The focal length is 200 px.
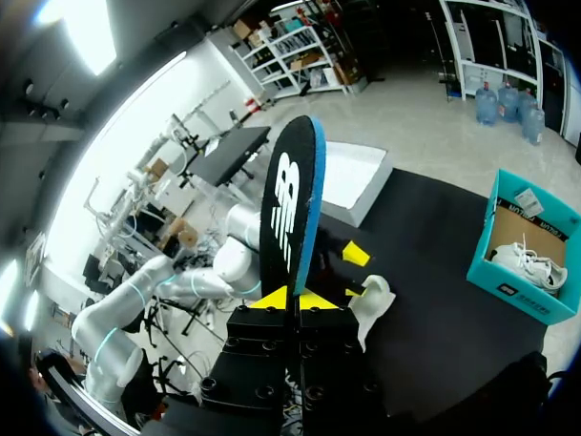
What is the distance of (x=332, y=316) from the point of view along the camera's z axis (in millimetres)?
82

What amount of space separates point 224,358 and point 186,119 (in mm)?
3991

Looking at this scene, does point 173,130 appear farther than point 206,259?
No

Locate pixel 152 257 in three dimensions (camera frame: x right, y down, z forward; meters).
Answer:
(-1.460, 0.416, 1.743)

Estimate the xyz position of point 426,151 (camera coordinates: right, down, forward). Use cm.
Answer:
(130.0, -63.6, 153.3)

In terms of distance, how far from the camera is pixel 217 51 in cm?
322.9

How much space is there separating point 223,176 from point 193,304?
136.9cm

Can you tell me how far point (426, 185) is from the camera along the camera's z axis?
1.929 feet

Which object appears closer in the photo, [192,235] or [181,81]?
[192,235]

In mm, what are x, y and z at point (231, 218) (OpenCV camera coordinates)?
(-156, 0, 518)

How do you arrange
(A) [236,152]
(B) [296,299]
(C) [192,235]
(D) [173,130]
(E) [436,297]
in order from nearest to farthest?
(B) [296,299], (E) [436,297], (D) [173,130], (A) [236,152], (C) [192,235]

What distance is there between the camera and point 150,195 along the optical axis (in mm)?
3380

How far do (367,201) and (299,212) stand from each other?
602 millimetres

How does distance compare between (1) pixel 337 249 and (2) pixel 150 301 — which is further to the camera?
(2) pixel 150 301

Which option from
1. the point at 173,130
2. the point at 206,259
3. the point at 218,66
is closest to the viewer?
the point at 173,130

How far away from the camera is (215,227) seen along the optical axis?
8.551ft

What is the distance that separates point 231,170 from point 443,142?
201.0 centimetres

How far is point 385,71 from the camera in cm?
280.6

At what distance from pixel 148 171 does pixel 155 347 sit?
3.130m

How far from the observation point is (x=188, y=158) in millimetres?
2565

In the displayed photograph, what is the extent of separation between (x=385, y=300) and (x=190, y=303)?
6.572ft

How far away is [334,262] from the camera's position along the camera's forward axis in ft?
2.077

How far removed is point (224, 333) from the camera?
61.49 inches
